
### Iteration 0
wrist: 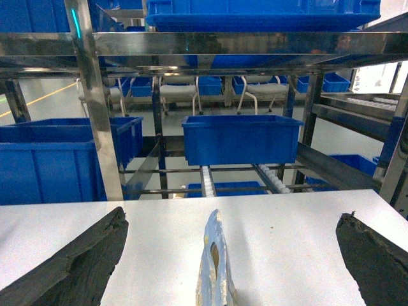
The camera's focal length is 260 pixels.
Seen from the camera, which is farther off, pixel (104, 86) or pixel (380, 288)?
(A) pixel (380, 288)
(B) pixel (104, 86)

B

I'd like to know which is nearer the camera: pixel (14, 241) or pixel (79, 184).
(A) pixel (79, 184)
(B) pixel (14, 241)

B


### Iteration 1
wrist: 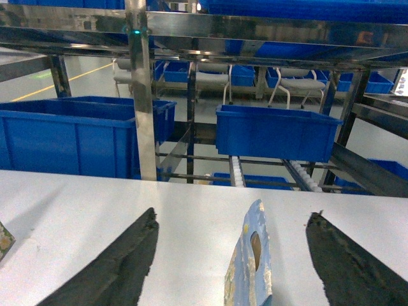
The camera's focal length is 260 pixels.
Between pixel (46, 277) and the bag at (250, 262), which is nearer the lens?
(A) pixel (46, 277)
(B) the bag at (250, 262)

B

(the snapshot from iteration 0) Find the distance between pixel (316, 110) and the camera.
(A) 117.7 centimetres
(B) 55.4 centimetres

A

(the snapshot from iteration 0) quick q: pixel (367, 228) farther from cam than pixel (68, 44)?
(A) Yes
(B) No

B

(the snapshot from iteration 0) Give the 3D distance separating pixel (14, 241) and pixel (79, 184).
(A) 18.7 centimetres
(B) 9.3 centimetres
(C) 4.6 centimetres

A

